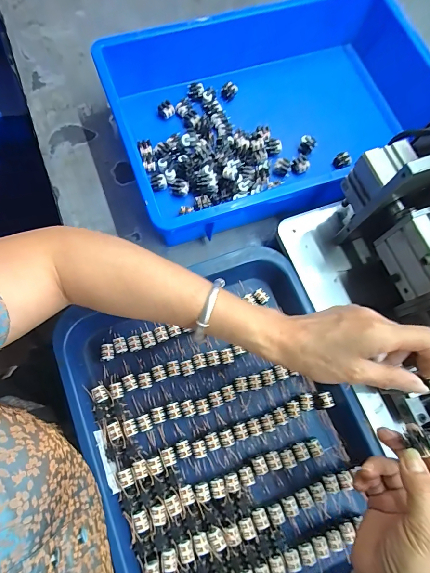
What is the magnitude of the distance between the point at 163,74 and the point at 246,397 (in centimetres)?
47.3

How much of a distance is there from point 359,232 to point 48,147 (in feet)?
1.454

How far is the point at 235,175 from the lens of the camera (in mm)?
450

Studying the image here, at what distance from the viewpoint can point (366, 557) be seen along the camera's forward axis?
253 millimetres

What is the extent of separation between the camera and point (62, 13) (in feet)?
1.875

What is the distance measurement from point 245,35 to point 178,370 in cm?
47.1

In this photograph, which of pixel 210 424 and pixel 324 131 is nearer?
pixel 210 424

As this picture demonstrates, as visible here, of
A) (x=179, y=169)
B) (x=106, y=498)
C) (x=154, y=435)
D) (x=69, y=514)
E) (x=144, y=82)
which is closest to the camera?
(x=69, y=514)

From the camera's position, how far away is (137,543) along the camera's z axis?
0.295 meters

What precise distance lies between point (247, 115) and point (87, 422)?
1.549 feet

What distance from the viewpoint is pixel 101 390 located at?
34.1 cm

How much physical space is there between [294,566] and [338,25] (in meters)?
0.692

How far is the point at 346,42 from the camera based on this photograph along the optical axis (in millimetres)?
546

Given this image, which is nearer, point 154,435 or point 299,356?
point 299,356

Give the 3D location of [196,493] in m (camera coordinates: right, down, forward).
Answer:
(-0.020, 0.217, 0.316)

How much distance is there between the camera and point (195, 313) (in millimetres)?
268

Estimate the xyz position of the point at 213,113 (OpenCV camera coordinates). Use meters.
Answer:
(-0.005, -0.246, 0.498)

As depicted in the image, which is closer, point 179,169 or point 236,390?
point 236,390

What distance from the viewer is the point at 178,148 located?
0.467 meters

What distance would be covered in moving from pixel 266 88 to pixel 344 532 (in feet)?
1.954

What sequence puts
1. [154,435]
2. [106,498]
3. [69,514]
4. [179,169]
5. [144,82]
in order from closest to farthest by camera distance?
[69,514]
[106,498]
[154,435]
[179,169]
[144,82]

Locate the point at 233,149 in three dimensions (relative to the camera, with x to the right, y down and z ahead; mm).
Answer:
(22, -180, 459)

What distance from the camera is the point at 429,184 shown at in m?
0.332
